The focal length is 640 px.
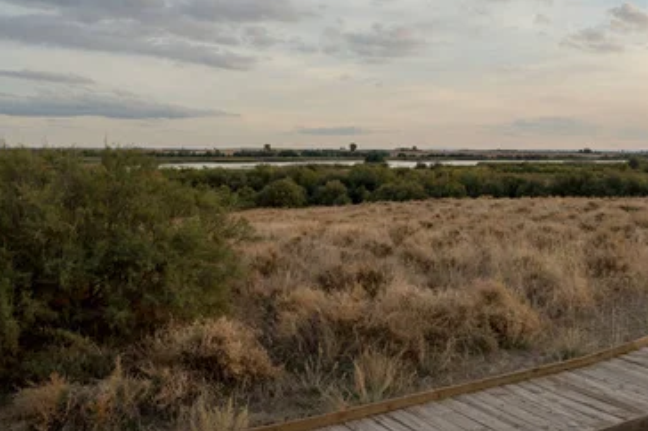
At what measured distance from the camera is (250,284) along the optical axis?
10.4 meters

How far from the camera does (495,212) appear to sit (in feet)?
82.3

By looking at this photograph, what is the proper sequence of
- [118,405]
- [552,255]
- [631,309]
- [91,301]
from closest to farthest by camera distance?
1. [118,405]
2. [91,301]
3. [631,309]
4. [552,255]

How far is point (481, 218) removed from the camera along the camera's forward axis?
22.6 m

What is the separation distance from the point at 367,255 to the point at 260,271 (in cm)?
251

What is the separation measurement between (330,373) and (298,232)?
11.5 meters

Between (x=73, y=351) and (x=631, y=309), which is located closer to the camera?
(x=73, y=351)

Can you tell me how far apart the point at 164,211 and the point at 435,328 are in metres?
3.70

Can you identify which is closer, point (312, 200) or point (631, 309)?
point (631, 309)

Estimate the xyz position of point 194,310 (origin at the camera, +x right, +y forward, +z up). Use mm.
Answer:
(-1496, 7848, -1127)

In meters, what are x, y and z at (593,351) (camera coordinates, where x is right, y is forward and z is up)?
(3.23, 7.37, -1.64)

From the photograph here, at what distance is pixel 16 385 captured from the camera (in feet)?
22.5

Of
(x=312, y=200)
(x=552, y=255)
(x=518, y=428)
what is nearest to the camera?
(x=518, y=428)

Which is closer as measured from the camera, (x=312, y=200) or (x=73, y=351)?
(x=73, y=351)

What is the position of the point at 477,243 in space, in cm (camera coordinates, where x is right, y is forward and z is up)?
(375, 1525, -67)

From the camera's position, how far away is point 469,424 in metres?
5.26

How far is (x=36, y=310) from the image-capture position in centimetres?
698

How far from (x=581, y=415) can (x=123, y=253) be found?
5077 millimetres

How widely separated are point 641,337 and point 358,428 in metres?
4.49

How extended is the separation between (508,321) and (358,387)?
9.47 feet

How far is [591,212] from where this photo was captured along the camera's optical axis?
80.4 ft

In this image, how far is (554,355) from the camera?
299 inches

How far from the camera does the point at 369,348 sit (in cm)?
754
